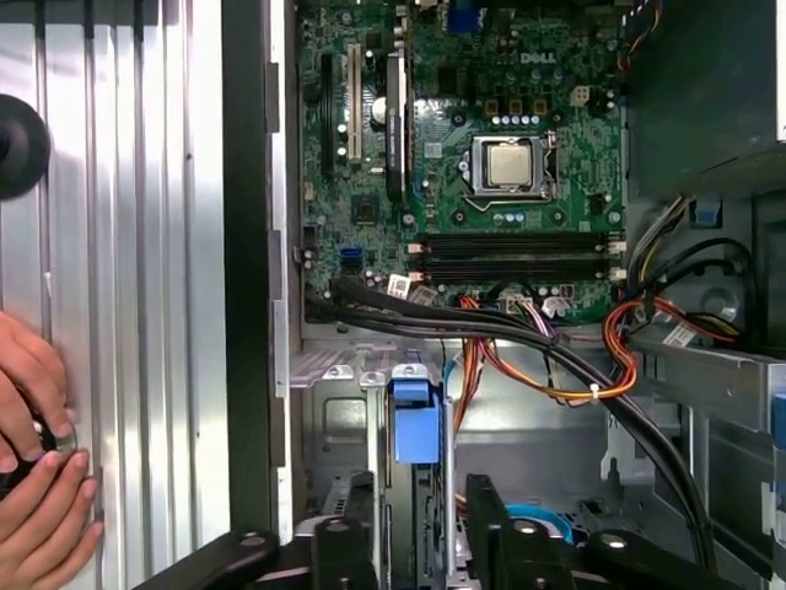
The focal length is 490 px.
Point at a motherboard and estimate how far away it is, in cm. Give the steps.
Location: (462, 123)
Opposite edges: (301, 161), (622, 161)
Span in pixels = 622 - 301 = 321 px
True span: about 24.4 cm
Depth = focal length * true span / span in pixels = 490 * 24.4 / 321 = 37.2 cm
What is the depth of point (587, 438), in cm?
38.5
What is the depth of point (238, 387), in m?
0.214
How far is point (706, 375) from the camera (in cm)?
27.0
